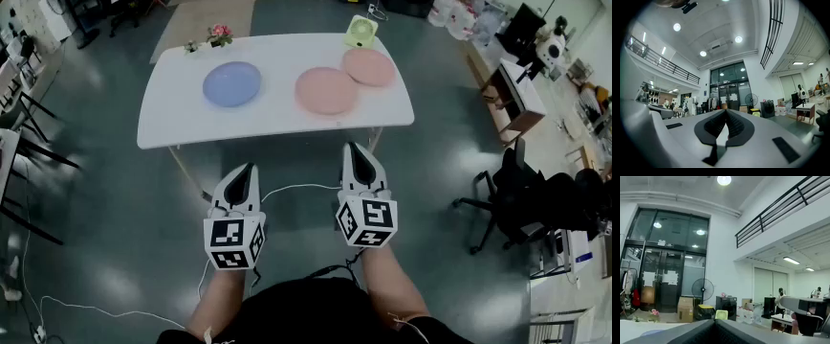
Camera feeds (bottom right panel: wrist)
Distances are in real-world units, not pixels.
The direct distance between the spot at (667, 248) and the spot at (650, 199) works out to 9.5 ft.
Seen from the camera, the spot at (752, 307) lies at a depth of 13.0 ft.
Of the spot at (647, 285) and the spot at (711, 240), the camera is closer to the spot at (647, 285).
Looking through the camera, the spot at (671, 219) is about 14.0 ft away.
